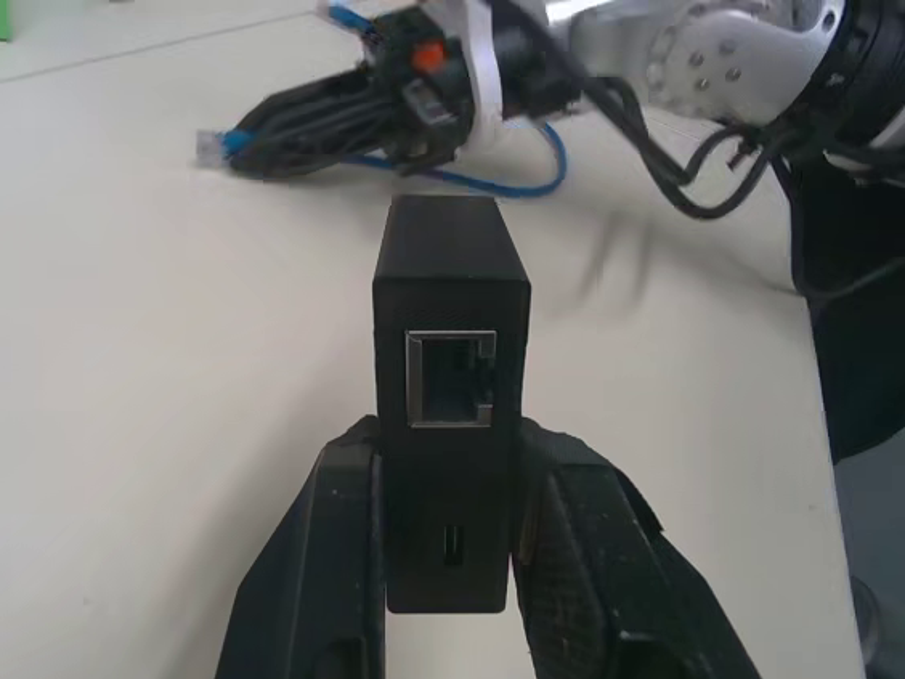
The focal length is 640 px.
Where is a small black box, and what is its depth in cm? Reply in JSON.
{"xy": [450, 280], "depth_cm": 8.0}
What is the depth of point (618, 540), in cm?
6.6
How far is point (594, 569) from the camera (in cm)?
6.3
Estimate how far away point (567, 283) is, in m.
0.294
